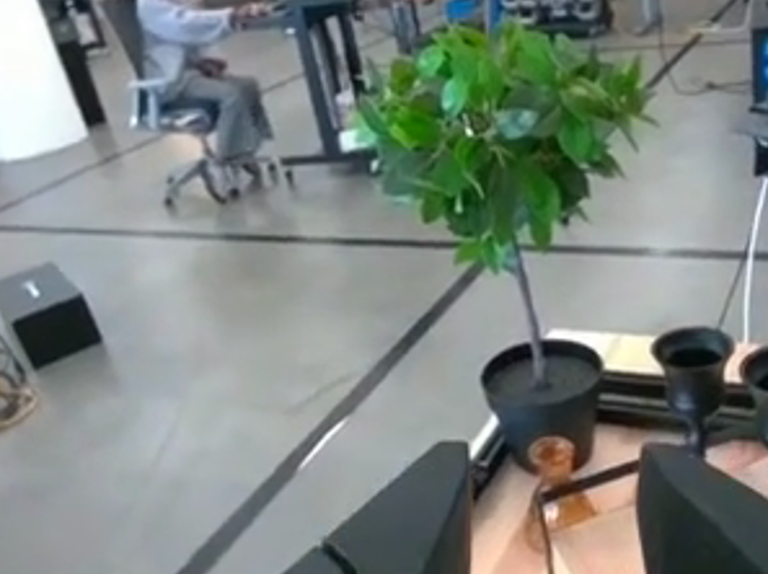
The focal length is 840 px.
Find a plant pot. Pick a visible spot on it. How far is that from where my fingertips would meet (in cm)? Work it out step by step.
Where the fingertips would meet: at (558, 477), depth ~ 11.0 cm
Plant pot: at (539, 412), depth ~ 78.2 cm
Ahead = object depth - fingertip depth = 78.2 - 11.0 = 67.2 cm
Right of the fingertips ~ 4.4 cm
Down from the fingertips ~ 5.7 cm
Straight-line distance = sqrt(ahead**2 + right**2 + down**2) = sqrt(67.2**2 + 4.4**2 + 5.7**2) = 67.6 cm
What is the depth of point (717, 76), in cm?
544.9
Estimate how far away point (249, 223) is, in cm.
426.1
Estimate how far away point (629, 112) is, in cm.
66.9
